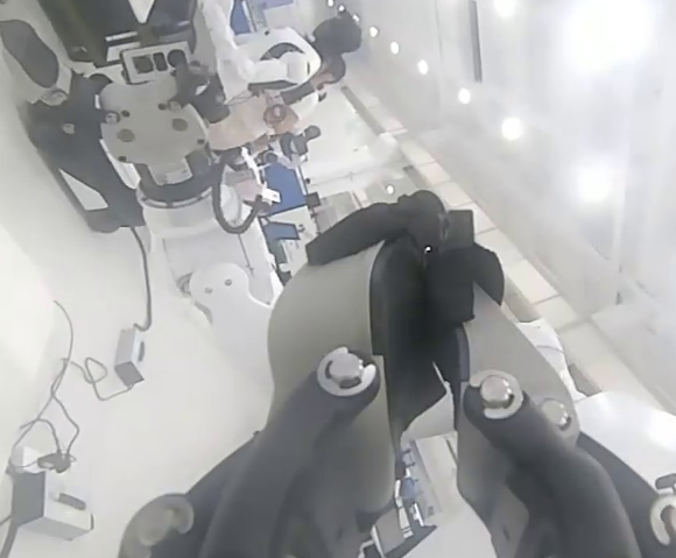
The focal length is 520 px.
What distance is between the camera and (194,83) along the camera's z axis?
41.4cm

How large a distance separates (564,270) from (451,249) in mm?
6490

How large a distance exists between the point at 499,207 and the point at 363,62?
2.756 meters

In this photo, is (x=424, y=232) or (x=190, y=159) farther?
(x=190, y=159)

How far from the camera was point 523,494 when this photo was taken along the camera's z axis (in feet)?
0.250

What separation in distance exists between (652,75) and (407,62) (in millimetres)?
3616

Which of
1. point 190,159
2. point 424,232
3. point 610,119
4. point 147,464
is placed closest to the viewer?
point 424,232

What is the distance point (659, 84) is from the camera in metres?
4.114

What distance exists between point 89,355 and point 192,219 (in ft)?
6.668

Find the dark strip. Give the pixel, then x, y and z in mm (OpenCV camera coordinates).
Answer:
[439,327], at (25, 11, 119)

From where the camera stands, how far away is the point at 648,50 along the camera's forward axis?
410.2 cm

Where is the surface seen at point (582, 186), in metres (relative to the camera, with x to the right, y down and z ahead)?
(2.766, -1.038, 5.336)

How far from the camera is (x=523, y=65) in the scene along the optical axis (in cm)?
549.6

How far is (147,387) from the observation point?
8.958ft

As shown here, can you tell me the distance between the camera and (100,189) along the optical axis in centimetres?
255.3

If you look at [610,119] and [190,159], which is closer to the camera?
[190,159]

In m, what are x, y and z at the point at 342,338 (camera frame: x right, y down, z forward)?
(0.002, 0.012, 0.108)

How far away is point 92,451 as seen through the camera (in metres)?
2.098
